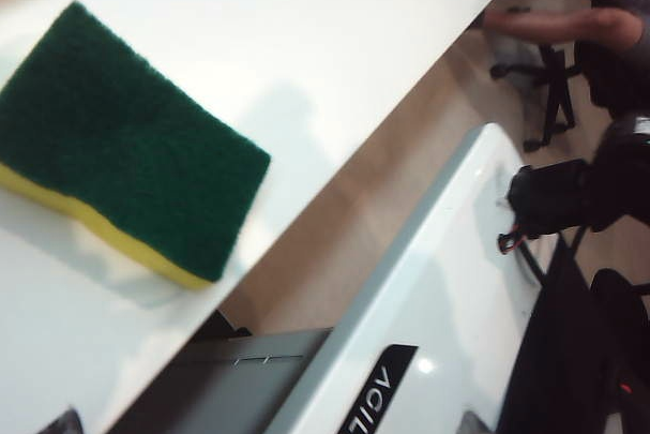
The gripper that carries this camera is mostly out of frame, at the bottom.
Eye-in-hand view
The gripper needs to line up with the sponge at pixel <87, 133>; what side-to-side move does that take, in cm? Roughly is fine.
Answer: left by 8 centimetres
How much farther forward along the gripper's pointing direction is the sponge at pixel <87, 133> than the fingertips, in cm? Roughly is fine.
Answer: 11 centimetres
